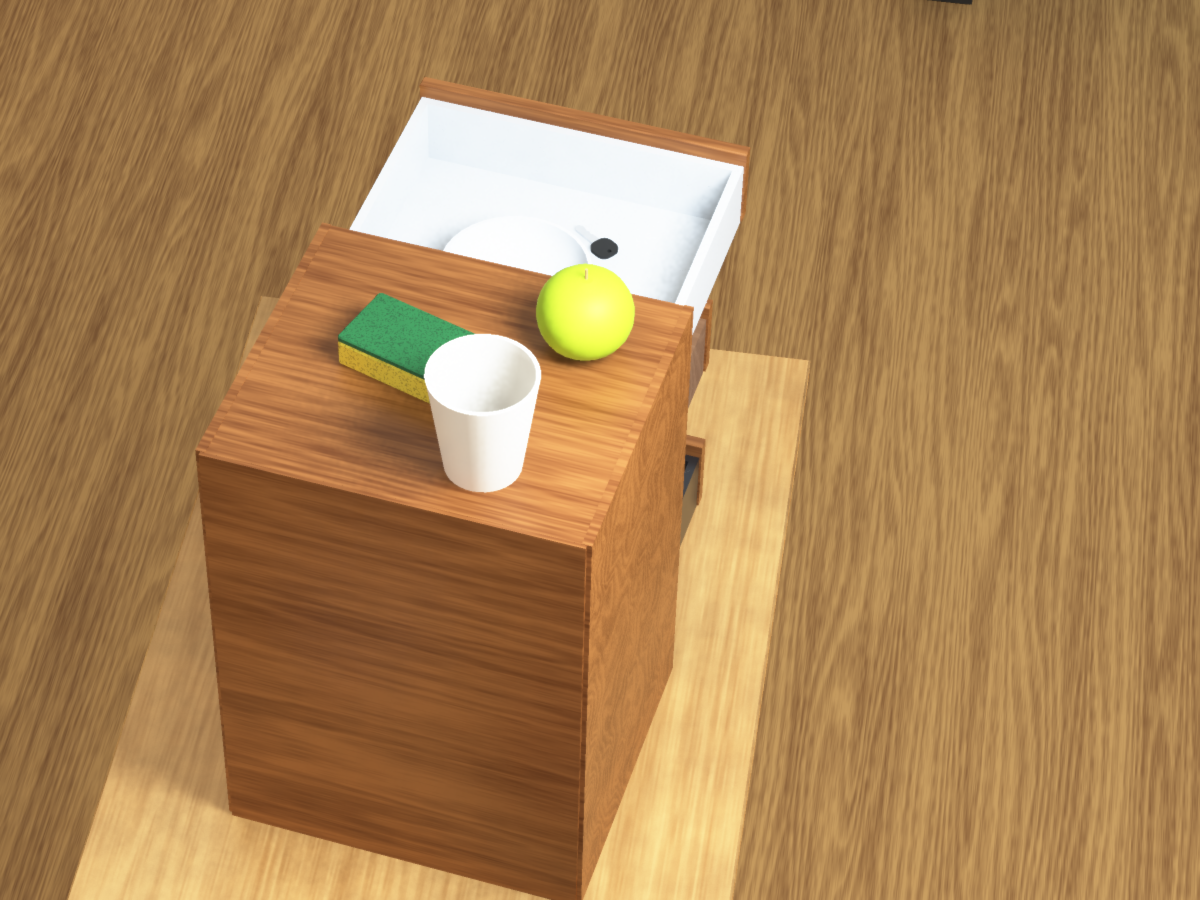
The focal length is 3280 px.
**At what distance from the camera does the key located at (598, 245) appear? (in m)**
2.88 metres

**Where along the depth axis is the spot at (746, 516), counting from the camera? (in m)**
3.17 metres

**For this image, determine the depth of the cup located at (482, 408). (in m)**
2.58 metres

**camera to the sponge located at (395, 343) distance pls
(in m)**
2.63 metres

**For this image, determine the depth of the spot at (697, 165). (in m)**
2.88 metres

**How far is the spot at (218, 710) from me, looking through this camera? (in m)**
2.99 metres

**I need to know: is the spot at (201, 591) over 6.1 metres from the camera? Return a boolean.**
False

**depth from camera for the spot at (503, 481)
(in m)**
2.55 metres

